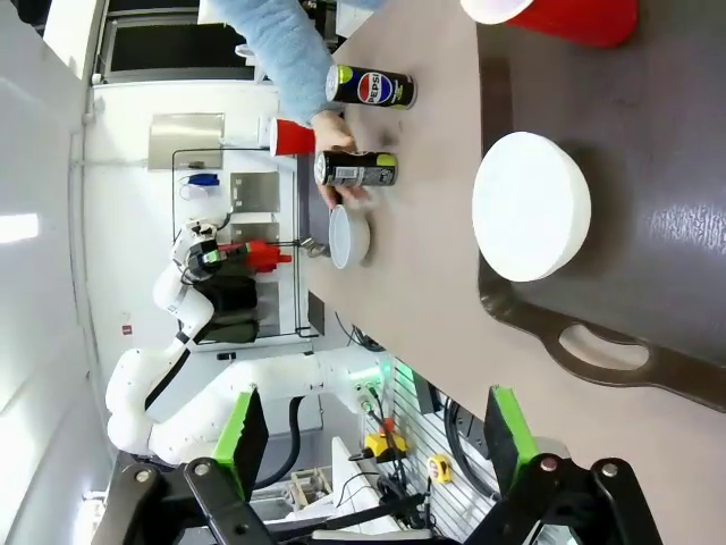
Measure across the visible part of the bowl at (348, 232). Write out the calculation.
Real span ≈ 9.6 cm
Edge pixels: (349, 209), (349, 267)
Apparent span = 267 − 209 = 58 px
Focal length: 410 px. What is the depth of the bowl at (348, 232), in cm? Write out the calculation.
Distance from the camera = focal length × real span / apparent span = 410 × 9.6 / 58 = 67.9 cm
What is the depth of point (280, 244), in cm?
426.2
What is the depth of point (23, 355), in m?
2.130
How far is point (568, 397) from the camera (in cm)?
31.4
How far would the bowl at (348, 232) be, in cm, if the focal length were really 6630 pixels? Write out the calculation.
Distance from the camera = focal length × real span / apparent span = 6630 × 9.6 / 58 = 1097.4 cm
